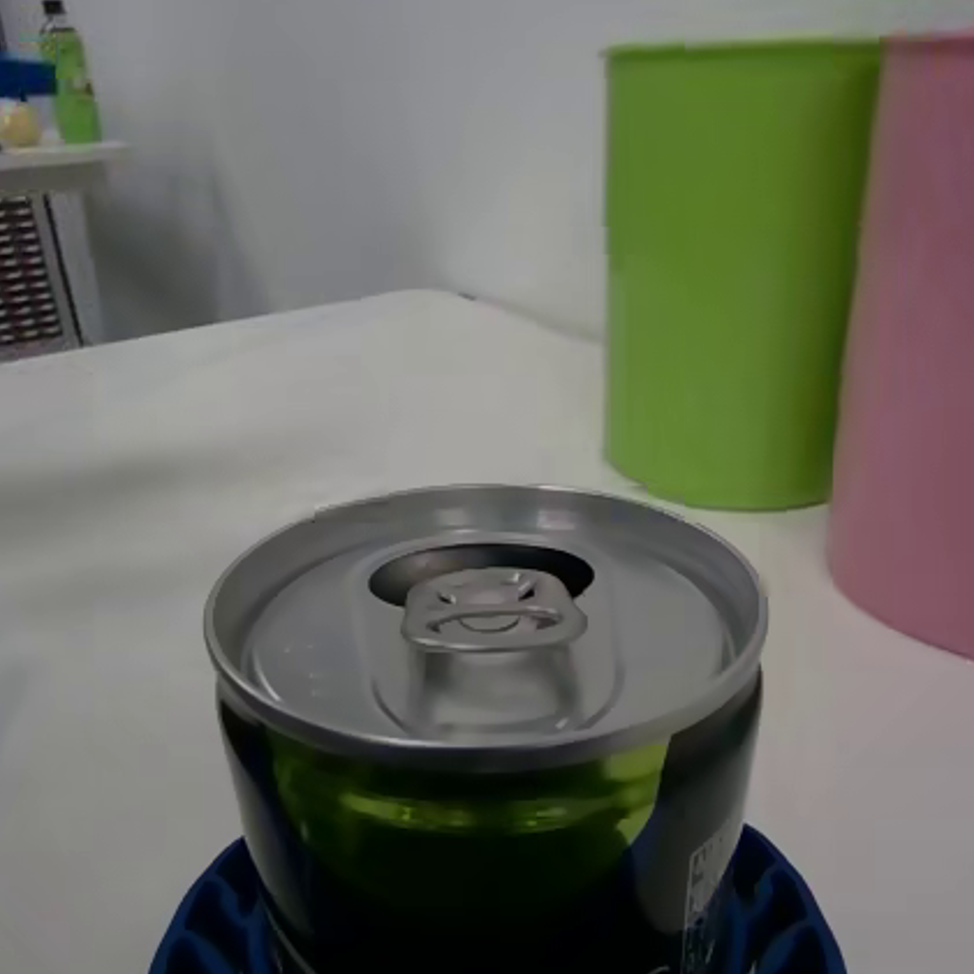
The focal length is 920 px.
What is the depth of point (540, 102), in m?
0.74
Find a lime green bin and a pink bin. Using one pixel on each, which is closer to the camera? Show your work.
Lime green bin: at (729, 267), depth: about 42.0 cm
Pink bin: at (965, 359), depth: about 31.3 cm
Depths: 31.3 < 42.0
Closer: pink bin
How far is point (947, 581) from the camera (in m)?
0.35
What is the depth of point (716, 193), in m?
0.41
